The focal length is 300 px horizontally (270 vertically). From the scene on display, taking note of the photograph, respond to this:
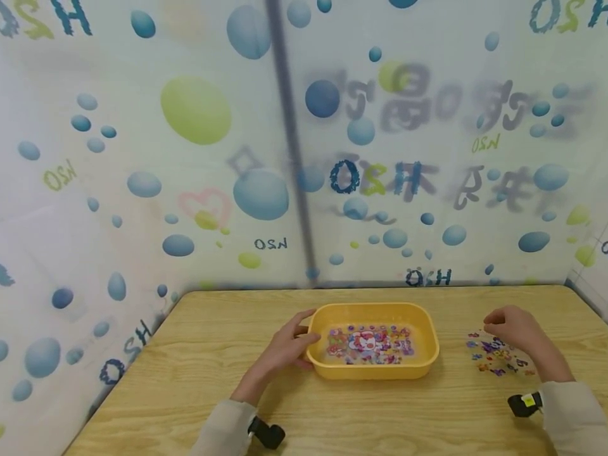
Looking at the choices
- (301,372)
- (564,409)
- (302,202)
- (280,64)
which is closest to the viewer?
(564,409)

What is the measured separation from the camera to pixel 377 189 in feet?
2.123

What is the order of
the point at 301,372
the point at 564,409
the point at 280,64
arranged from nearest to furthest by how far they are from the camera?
the point at 564,409, the point at 280,64, the point at 301,372

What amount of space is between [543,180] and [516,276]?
273mm

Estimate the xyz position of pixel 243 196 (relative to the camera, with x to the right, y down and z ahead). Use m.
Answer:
(-0.128, -0.075, 0.678)

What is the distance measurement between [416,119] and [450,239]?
31.9 cm

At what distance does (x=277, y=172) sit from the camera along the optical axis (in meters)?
0.638

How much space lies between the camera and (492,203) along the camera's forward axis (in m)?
0.625

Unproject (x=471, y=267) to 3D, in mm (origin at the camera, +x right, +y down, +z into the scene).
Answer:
(418, 110, 701)

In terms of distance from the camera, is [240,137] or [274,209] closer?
[240,137]

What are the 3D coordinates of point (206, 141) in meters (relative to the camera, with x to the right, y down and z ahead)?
(-0.188, -0.190, 0.628)

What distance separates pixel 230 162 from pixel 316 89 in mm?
239

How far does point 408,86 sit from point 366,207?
28.1 cm

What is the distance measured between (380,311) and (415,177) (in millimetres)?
337

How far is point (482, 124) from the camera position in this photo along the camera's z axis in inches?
21.03

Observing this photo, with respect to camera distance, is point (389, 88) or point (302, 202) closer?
point (389, 88)

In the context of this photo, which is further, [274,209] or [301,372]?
[274,209]

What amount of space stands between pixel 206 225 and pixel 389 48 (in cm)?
55.0

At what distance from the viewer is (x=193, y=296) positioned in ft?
2.705

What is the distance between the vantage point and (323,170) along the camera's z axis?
25.16 inches

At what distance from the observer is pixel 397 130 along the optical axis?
0.580 metres

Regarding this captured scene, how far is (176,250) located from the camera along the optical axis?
760 mm

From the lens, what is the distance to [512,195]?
60.3 cm
